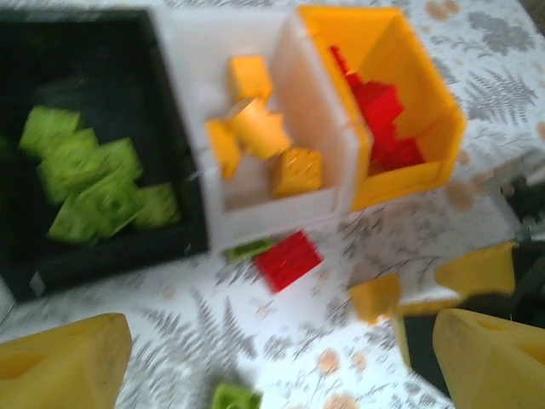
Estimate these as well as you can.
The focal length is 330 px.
Operator: Starting a slow downward pan at the top of the picture, which would a viewer see before the other: the red lego at [283, 264] or the green lego at [230, 396]?
Robot: the red lego
Operator: If this image were displayed normally, would the part of the orange bin at [379, 46] show up on the left or right half?
Robot: right
